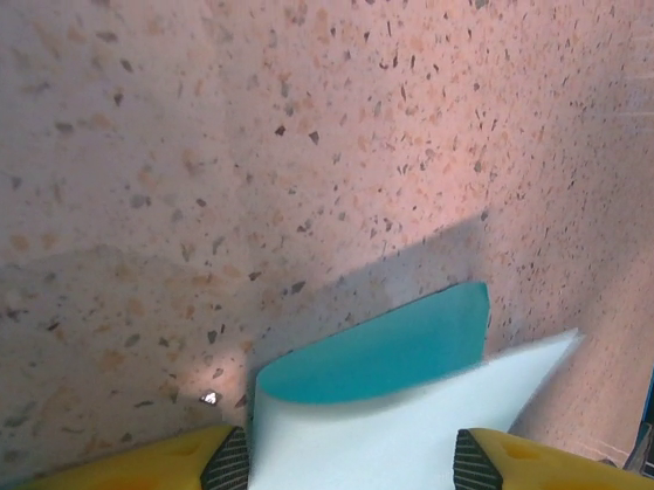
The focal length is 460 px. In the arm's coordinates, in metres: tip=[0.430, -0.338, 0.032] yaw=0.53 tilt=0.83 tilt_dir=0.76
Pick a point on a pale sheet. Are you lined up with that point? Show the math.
Pale sheet: at (367, 469)
Spot straight below the gripper: (299, 416)
Error right in the image ≈ 0.025 m
Error up in the image ≈ -0.031 m
Image right, in the arm's axes = (cos(yaw), sin(yaw)) = (cos(0.53), sin(0.53)) = (0.863, 0.506)
Image up, in the arm's axes = (-sin(yaw), cos(yaw)) = (-0.506, 0.863)
Move = error right × image right + error up × image up = 0.025 × (0.863, 0.506) + (-0.031) × (-0.506, 0.863) = (0.037, -0.014) m
Target = tip + move = (0.430, -0.338) + (0.037, -0.014) = (0.467, -0.352) m
Length of the move = √(0.037² + (-0.014)²) = 0.040 m
Lined up (within 0.02 m)? 0.040 ≥ 0.02, so no
